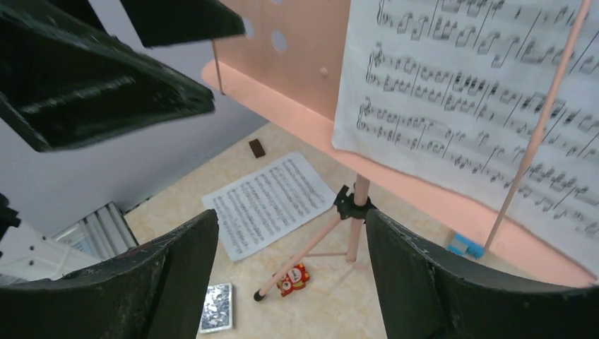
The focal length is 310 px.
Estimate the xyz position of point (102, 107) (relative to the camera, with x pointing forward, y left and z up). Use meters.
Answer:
(0.140, 0.091, 0.029)

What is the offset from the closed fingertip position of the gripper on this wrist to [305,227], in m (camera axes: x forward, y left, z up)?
(0.582, -0.017, -0.112)

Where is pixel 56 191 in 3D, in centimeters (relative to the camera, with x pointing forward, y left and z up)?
(69.0, 55.7, -4.5)

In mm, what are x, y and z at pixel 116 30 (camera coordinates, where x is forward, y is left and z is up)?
(581, 352, 271)

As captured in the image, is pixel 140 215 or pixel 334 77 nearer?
pixel 334 77

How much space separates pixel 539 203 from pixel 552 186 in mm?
16

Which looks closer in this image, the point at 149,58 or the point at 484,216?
the point at 149,58

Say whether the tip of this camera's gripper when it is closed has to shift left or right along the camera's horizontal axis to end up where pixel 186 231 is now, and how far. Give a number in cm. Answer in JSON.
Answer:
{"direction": "left", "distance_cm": 3.6}

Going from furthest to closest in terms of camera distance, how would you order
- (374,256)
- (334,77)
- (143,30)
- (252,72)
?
1. (252,72)
2. (334,77)
3. (143,30)
4. (374,256)

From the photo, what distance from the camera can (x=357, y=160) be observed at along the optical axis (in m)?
0.262

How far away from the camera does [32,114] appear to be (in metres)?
0.133

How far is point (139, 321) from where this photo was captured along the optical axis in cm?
7.5

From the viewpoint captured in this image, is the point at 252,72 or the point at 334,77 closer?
the point at 334,77

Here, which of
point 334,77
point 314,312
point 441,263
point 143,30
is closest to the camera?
point 441,263

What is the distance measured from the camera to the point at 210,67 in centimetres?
36.0

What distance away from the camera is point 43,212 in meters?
0.699

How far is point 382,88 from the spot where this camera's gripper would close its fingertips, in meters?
0.121

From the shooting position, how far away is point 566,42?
142 mm

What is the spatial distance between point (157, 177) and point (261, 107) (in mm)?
679

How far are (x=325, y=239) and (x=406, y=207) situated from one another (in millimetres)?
215

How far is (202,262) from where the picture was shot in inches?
4.83

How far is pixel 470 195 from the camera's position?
8.92 inches

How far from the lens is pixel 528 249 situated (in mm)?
206

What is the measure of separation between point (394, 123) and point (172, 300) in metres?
0.189

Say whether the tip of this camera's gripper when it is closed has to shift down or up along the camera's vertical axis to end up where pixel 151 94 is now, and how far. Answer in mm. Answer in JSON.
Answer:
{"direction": "up", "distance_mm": 56}

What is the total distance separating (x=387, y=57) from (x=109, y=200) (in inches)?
33.24
